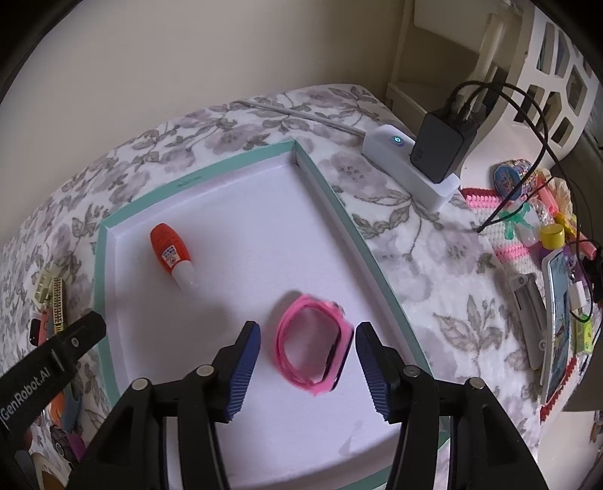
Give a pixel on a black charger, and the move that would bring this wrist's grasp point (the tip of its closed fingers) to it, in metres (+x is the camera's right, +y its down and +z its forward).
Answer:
(441,145), offset (0.117, -0.141, 0.028)

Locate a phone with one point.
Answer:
(558,320)

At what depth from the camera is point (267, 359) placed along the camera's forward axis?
0.512ft

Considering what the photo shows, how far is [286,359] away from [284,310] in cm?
4.0

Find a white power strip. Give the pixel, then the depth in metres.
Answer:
(411, 170), 0.205 metres

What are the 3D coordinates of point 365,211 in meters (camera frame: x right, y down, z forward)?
(0.056, -0.052, 0.212)

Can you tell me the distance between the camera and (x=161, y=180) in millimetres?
232

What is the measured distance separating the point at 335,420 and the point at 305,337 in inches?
2.63

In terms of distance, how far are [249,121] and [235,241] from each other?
0.200 metres

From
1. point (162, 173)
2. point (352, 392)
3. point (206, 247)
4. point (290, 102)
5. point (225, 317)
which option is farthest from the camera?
point (290, 102)

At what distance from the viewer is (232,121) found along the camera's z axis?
10.92 inches

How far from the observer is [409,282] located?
18.3 centimetres

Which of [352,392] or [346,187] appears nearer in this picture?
[352,392]

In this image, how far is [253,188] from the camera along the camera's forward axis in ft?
0.721

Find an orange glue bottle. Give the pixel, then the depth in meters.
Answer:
[170,255], 0.166 meters

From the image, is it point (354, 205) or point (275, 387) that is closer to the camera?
point (275, 387)

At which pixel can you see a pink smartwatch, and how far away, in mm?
[315,349], 159 mm

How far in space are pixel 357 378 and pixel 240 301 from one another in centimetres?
10.5

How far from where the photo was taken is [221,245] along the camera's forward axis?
19.3 cm

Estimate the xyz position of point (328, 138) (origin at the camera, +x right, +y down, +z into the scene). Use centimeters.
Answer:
(2.8, -15.9, 25.8)

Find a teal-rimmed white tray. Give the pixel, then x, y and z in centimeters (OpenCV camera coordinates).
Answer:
(328, 200), at (2.0, -5.7, 19.5)

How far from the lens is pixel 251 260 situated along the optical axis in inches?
7.39

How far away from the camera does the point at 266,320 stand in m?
0.168
